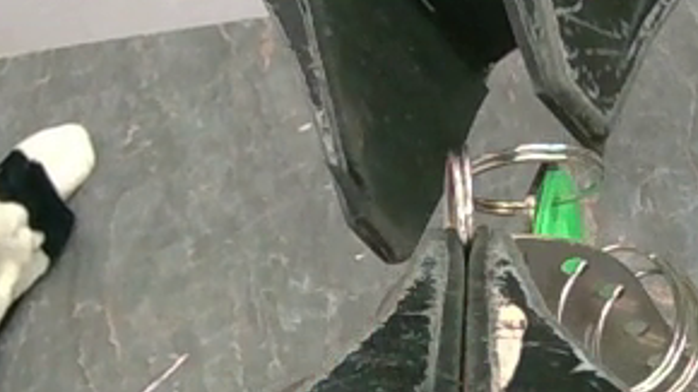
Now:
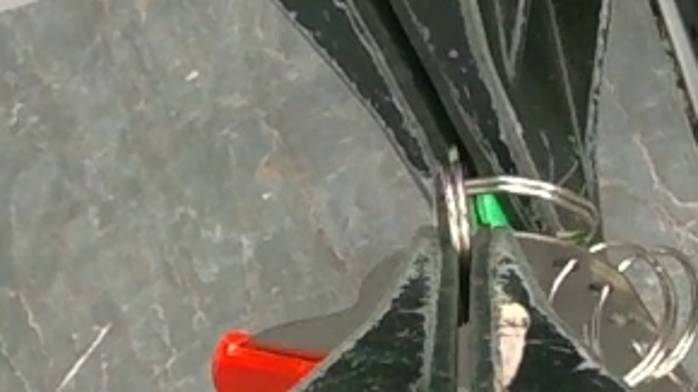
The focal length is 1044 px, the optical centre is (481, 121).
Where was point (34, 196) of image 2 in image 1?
[135, 216]
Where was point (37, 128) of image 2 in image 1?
[149, 152]
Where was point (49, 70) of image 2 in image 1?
[169, 99]
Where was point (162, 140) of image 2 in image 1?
[266, 184]
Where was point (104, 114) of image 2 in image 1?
[215, 149]
